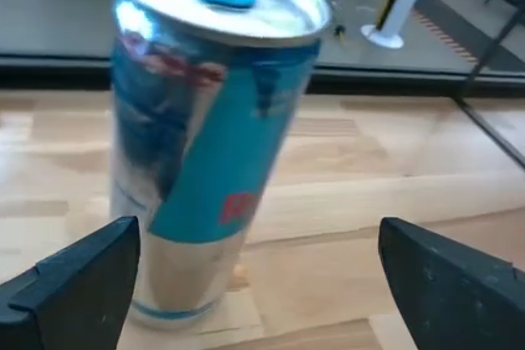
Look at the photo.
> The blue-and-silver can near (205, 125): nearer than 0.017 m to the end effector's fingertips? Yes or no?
no
